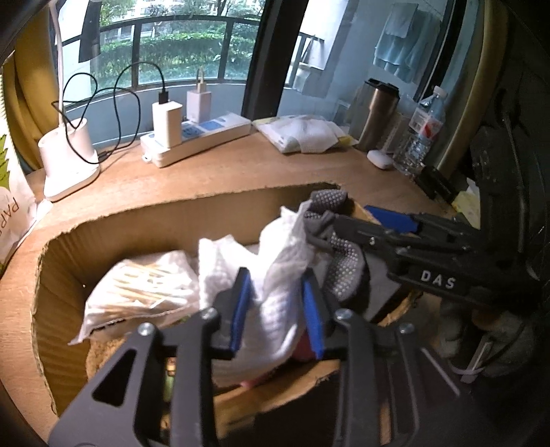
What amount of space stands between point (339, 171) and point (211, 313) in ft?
1.07

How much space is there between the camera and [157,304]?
9.4 centimetres

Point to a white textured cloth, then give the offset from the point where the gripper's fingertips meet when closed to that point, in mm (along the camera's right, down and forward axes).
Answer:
(278,275), offset (3, -8, -27)

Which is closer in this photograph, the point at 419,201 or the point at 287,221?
the point at 287,221

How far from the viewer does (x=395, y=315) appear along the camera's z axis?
4.49 inches

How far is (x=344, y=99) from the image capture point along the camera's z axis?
187.8cm

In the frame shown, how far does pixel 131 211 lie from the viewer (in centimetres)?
11.7

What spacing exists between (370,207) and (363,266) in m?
0.08

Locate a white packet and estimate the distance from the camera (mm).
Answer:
(144, 289), 96 mm

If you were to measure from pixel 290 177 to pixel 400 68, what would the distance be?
1.69m

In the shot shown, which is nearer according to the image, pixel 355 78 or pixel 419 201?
pixel 419 201

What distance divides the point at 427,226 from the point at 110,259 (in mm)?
273

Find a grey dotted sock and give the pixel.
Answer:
(343, 264)

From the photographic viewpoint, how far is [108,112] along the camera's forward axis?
11.19 inches

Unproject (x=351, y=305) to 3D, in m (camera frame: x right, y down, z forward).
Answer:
(0.057, 0.061, 0.136)

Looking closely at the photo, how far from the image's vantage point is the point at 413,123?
0.34 m

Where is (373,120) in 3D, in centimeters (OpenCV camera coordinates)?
(21.4, -21.6, 37.8)

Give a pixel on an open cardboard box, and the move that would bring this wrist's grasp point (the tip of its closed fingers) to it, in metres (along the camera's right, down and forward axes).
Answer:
(171, 213), offset (-0.070, -0.040, 0.004)

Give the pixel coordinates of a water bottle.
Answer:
(422, 130)

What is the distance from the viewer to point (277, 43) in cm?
33.0

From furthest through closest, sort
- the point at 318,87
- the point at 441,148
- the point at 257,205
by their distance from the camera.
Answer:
the point at 318,87 > the point at 441,148 > the point at 257,205

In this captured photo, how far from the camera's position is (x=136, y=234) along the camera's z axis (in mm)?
128
